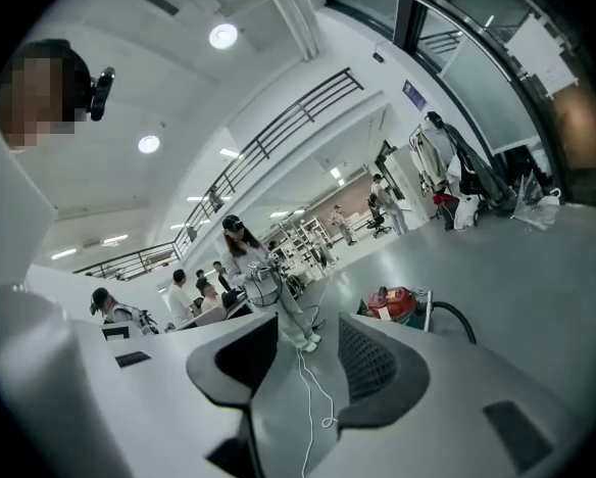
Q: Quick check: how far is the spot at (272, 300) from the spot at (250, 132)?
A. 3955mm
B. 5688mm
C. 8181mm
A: A
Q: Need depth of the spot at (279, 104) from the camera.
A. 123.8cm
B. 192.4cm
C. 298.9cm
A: C
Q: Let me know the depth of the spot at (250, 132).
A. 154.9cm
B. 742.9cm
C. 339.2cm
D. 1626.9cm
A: C
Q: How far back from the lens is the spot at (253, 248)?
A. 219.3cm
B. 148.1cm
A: B
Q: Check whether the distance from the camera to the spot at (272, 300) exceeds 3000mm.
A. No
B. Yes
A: A
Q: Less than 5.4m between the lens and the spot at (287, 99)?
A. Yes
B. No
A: A
